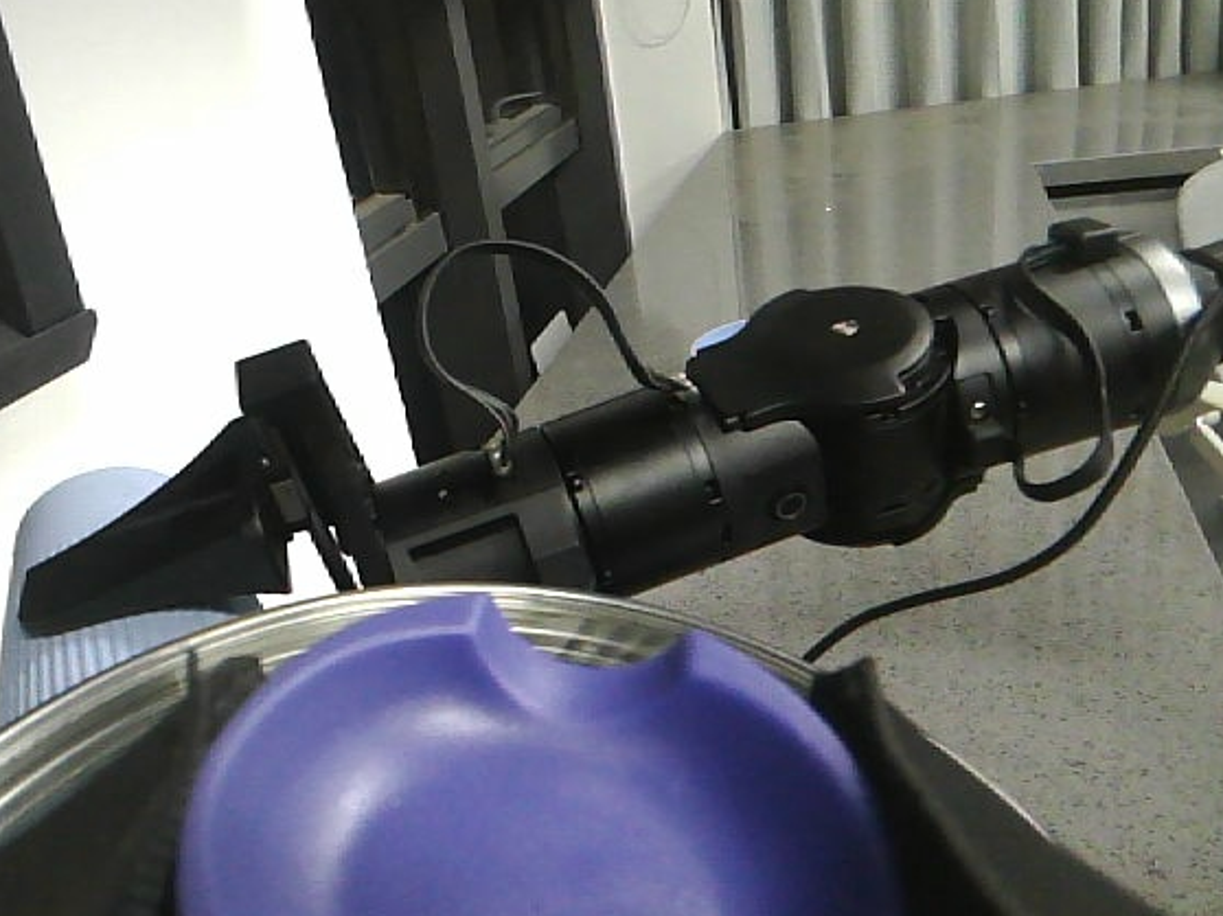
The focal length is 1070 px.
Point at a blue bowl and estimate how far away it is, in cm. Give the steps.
Location: (443, 816)
Edge pixels: (193, 799), (869, 799)
Apparent span = 869 − 193 = 676 px
Actual span ≈ 5.2 cm
Depth = focal length × actual span / apparent span = 1070 × 5.2 / 676 = 8.2 cm
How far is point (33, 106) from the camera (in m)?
0.525
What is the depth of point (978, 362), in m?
0.317
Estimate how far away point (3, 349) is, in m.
0.429
